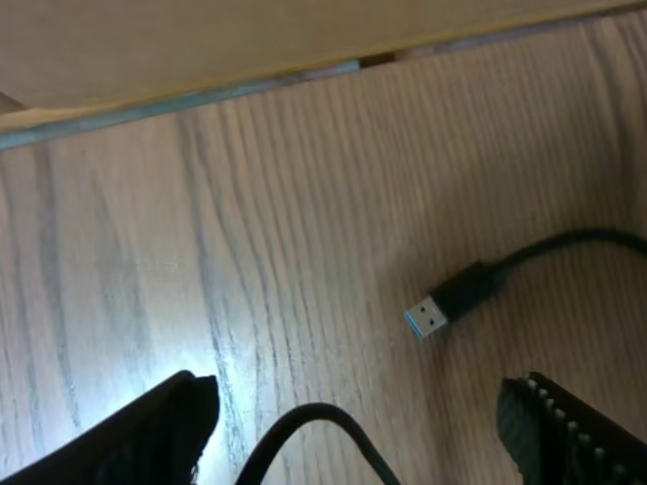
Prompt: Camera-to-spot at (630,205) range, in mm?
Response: 185mm

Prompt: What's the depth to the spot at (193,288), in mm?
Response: 206mm

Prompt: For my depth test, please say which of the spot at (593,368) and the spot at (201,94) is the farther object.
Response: the spot at (201,94)

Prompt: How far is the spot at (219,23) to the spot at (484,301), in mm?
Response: 159mm

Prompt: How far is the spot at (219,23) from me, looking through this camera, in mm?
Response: 174mm

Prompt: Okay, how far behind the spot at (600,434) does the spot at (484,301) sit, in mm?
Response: 125mm

